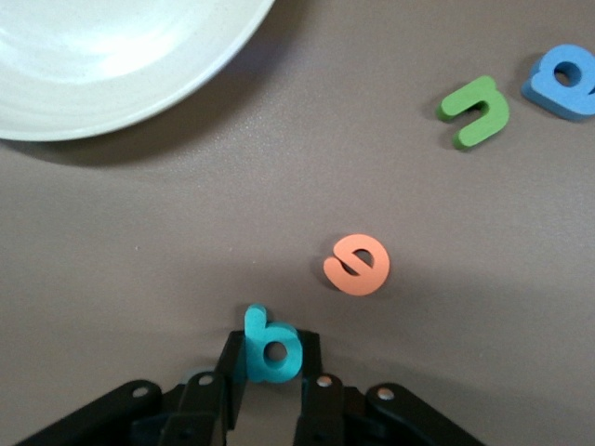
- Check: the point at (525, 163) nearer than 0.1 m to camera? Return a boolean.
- False
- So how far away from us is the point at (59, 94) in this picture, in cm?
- 14.7 cm.
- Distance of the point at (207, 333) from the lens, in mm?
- 160 mm.
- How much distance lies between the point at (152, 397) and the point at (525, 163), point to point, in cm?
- 17.1 cm.
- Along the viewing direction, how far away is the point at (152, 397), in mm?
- 108 mm.
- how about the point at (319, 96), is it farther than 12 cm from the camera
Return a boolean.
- True
